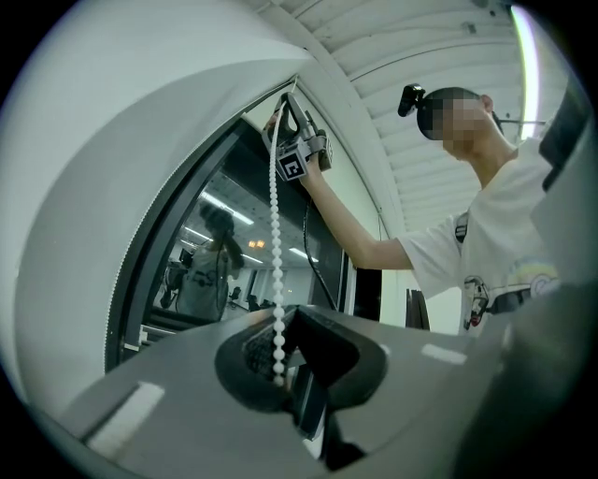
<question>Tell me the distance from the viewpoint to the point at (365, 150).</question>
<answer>It's about 104.8 cm away.</answer>
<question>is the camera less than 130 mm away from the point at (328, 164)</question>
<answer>no</answer>
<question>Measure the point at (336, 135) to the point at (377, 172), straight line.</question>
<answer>Looks like 59.0 cm.</answer>
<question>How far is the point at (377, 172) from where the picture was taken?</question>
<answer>Somewhere near 122.3 cm.</answer>
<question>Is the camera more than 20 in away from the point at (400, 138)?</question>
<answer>yes</answer>
